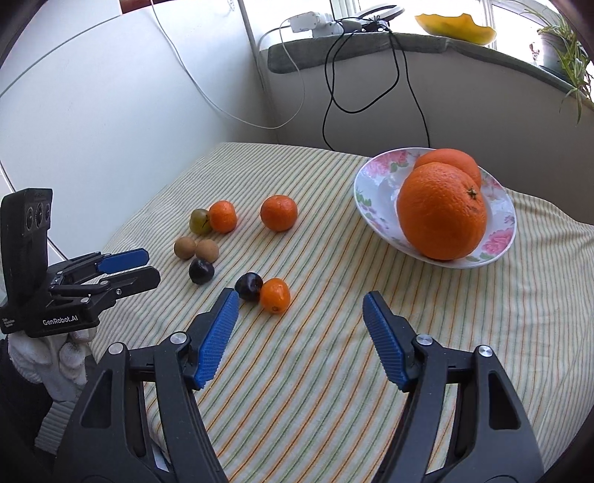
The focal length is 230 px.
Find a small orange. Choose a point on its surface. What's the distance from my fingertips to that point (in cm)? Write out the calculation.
Where the fingertips would meet: pixel (300, 297), depth ≈ 12.9 cm
Small orange: pixel (279, 210), depth ≈ 22.5 cm
Ahead = object depth - fingertip depth = 22.5 - 12.9 = 9.6 cm
Right of the fingertips ≈ -2.0 cm
Down from the fingertips ≈ -6.1 cm
Distance = √(ahead² + right² + down²) = √(9.6² + (-2.0)² + (-6.1)²) = 11.5 cm
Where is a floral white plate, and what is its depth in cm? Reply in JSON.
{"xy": [378, 181], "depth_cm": 23.6}
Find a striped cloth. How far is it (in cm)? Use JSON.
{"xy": [300, 403], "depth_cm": 12.3}
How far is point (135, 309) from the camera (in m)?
0.201
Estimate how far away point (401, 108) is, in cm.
39.0
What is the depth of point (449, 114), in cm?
33.7
